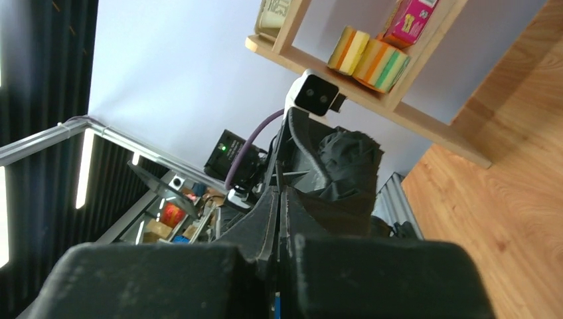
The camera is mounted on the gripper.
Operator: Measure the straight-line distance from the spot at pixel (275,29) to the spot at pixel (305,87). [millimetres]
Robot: Somewhere around 222 millimetres.
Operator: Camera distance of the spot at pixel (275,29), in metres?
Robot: It's roughly 0.487 metres from the lens.
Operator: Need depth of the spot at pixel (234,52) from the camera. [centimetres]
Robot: It's about 74.6 centimetres away.
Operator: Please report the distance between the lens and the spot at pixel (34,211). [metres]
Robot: Approximately 2.775 metres.
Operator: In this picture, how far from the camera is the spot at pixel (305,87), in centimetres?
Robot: Maybe 32.0 centimetres.
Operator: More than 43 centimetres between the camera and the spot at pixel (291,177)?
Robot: no
